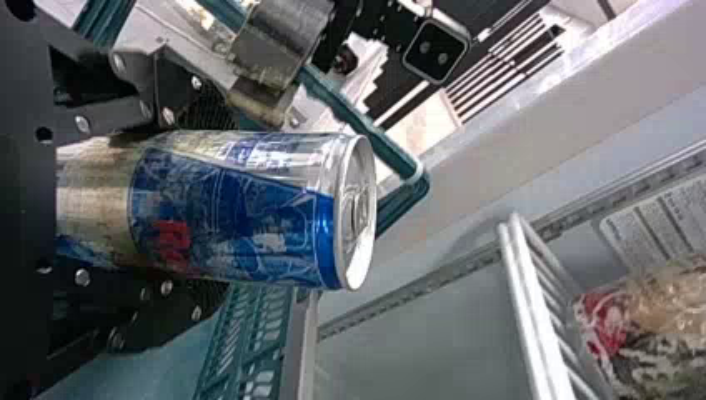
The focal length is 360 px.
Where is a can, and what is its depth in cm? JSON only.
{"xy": [217, 204], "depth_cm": 11.5}
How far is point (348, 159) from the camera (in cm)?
11.6
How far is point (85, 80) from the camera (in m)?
0.110
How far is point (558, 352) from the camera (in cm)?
16.2
